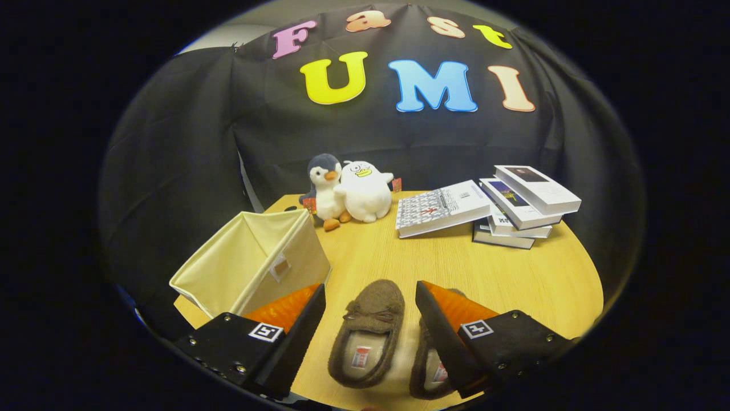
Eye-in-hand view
Is the white plush at [363, 189] under 30 centimeters across? Write 1 for yes and 0 for no.
1

Pretend the robot grabs the white plush at [363, 189] and brings it to the beige fabric storage box at [231, 287]. Does the gripper carry it left or right in the frame?
left

For a robot that picked up the book at [454, 204], which way would it carry it to reach the beige fabric storage box at [231, 287], left or right in the frame?
left

